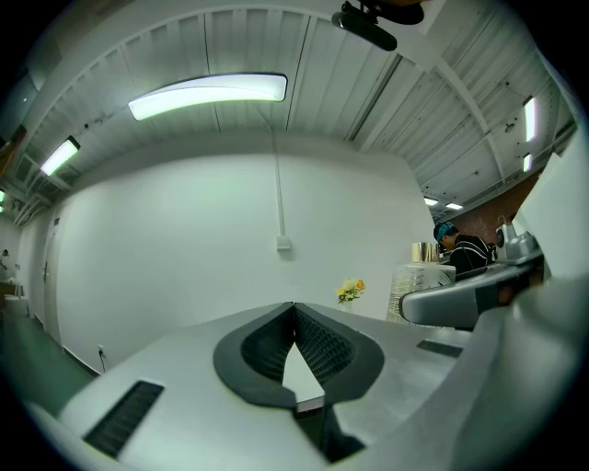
Comparing the spot at (282,143) with the spot at (388,269), the nearer to the camera is the spot at (388,269).
The range from the camera to the spot at (312,166) is 4 feet.
In camera coordinates, the spot at (197,196) has a depth of 3 feet.
From the lens, the spot at (304,299) is about 3 feet away.
Measured in 3D, the distance from the spot at (311,140) to the spot at (304,299) is 5 feet.
The straight-line distance between the spot at (282,143) and the spot at (385,149) is 5 feet.
Weighing the spot at (311,140) against the spot at (385,149) for camera distance, the nearer is the spot at (311,140).
As the crow flies, the spot at (197,196) to the spot at (388,269) is 5 feet.
